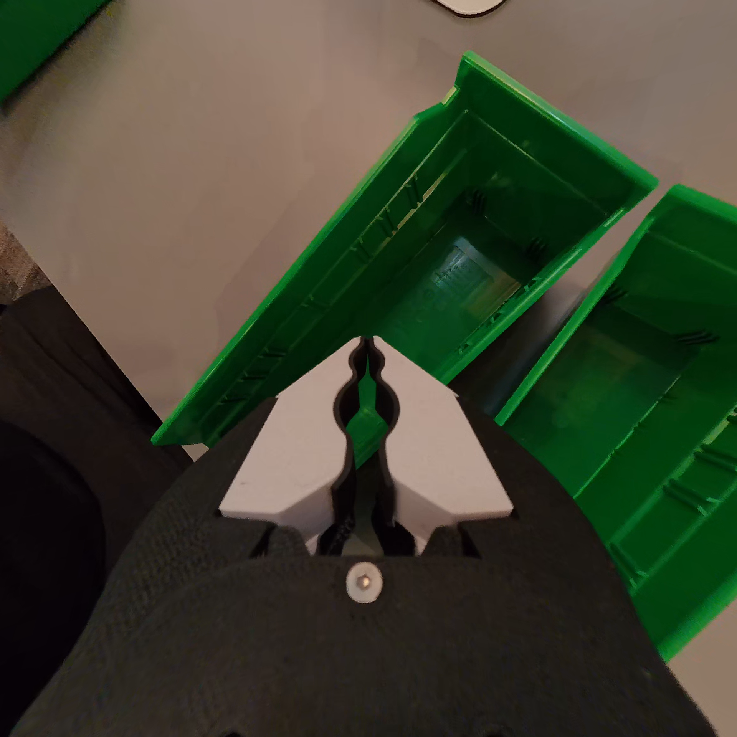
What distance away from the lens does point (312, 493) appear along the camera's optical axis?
0.067 m

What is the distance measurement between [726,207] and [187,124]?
0.426 meters

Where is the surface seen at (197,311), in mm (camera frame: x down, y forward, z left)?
(-58, 318, 176)

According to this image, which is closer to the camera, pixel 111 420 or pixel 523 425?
pixel 523 425

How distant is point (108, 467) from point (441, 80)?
0.514 m

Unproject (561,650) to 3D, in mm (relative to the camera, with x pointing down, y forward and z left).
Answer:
(39, 43, -27)

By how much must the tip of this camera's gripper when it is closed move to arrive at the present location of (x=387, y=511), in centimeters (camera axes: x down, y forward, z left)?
(5.1, -7.4, -0.4)

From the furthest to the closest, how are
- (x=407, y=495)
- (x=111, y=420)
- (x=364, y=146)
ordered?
(x=111, y=420)
(x=364, y=146)
(x=407, y=495)

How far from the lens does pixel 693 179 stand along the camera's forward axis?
0.202m

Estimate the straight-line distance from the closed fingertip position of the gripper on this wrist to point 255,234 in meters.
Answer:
0.215

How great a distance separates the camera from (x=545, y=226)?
0.628 feet

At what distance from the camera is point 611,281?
0.129 meters

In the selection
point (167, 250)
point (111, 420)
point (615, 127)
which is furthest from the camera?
point (111, 420)

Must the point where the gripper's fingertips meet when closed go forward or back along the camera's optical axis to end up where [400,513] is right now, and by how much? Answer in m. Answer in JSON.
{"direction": "back", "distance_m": 0.079}

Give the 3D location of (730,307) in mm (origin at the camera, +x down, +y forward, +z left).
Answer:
(-31, 154, -181)

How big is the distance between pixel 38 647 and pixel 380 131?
574 millimetres

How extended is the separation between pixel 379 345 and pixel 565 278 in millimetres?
180

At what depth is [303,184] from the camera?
0.929 ft

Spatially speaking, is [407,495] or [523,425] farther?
[523,425]

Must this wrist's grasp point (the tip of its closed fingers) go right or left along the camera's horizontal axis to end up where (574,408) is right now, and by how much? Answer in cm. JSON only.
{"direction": "right", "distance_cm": 14.6}

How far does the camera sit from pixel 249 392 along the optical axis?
0.230m

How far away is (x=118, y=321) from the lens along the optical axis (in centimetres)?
34.9

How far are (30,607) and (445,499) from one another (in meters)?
0.457

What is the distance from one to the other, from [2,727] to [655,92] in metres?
0.711

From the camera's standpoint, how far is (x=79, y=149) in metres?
0.364

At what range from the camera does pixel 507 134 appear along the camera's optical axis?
0.523 feet

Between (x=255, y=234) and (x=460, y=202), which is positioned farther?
(x=255, y=234)
